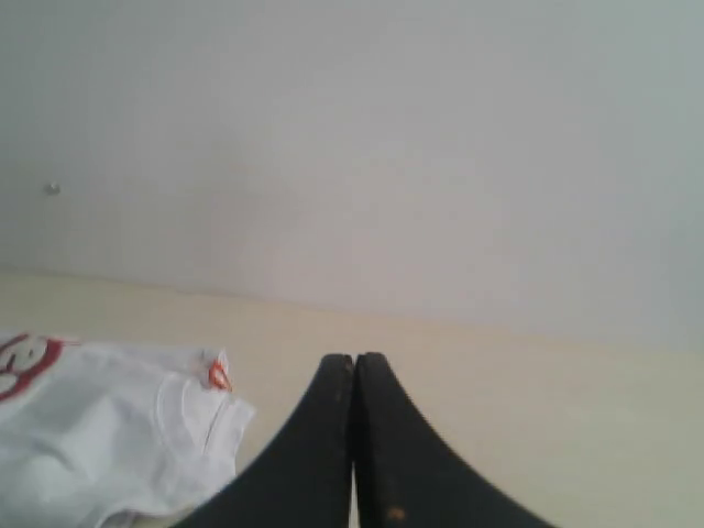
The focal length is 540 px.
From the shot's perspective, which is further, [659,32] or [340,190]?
[340,190]

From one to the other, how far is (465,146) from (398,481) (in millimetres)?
588

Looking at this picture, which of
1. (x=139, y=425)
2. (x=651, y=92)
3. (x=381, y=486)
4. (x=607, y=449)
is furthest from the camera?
(x=651, y=92)

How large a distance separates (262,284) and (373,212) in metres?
0.18

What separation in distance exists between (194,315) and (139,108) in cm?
26.2

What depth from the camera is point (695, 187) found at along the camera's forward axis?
610 mm

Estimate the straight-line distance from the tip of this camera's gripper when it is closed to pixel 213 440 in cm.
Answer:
33.7

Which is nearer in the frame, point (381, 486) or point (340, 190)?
point (381, 486)

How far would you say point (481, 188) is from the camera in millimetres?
642

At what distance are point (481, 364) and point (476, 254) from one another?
137mm

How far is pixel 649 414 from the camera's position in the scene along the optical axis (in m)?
0.56

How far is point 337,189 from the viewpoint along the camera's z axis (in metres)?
0.67

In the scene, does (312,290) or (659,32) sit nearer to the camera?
(659,32)

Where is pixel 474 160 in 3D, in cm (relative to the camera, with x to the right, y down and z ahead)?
(14.5, -9.5, 63.1)

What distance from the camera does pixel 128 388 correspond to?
0.44m

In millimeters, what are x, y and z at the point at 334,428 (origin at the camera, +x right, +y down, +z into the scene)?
(-2, 29, 85)

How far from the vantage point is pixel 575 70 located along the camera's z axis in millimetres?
579

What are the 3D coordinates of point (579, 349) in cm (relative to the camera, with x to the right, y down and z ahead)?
(28.7, 13.5, 68.4)

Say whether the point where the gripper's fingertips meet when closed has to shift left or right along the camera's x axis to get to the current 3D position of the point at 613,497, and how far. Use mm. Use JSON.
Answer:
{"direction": "right", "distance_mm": 207}

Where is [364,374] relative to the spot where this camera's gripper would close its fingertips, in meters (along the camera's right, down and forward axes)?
(0.001, -0.008, -0.017)

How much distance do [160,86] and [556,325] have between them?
573mm

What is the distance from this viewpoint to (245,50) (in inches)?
24.58

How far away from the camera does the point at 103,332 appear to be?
0.61 m

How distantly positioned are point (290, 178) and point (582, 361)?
1.361 feet

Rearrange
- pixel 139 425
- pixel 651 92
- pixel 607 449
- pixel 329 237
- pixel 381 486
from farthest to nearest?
pixel 329 237 → pixel 651 92 → pixel 607 449 → pixel 139 425 → pixel 381 486

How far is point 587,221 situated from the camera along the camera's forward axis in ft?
2.10

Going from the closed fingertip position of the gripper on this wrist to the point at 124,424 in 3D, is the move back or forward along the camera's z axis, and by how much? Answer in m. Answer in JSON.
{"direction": "forward", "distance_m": 0.288}
